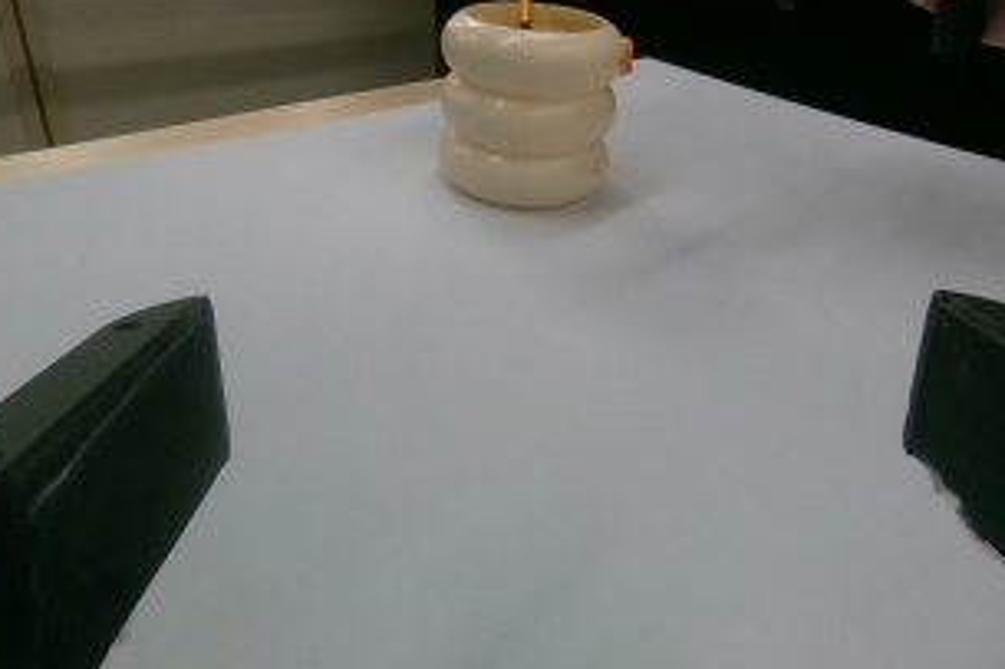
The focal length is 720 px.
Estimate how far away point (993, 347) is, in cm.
7.8
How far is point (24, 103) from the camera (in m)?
1.33
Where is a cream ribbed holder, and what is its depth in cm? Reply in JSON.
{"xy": [525, 90], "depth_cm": 37.1}
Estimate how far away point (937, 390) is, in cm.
8.6
